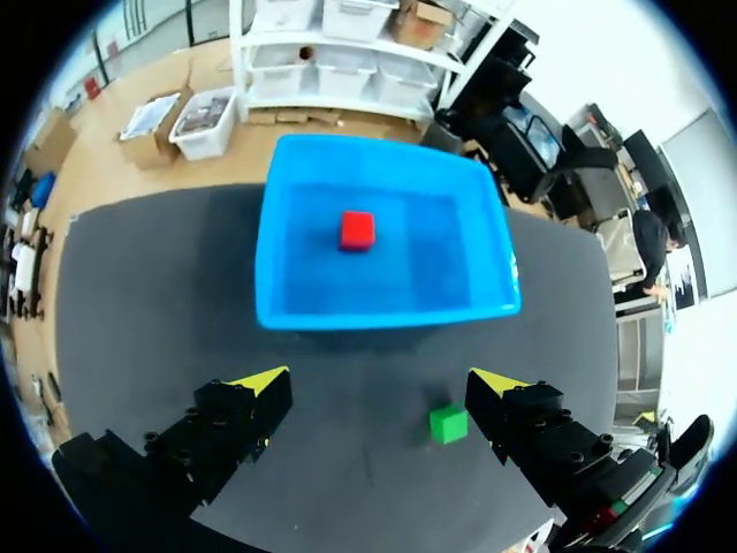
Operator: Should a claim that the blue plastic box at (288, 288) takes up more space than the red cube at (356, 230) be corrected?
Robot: no
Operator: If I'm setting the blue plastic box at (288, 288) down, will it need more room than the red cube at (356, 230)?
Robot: yes
